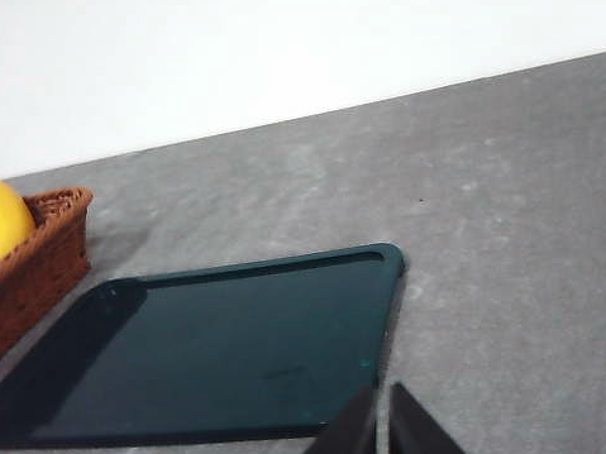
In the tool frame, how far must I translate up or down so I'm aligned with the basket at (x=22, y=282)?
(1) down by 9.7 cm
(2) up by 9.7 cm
(1)
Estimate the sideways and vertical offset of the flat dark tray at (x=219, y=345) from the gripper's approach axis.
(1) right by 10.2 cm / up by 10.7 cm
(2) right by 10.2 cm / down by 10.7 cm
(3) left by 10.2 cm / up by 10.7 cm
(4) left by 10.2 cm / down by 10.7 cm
(4)
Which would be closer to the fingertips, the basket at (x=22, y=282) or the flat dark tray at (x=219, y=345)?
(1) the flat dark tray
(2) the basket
(1)
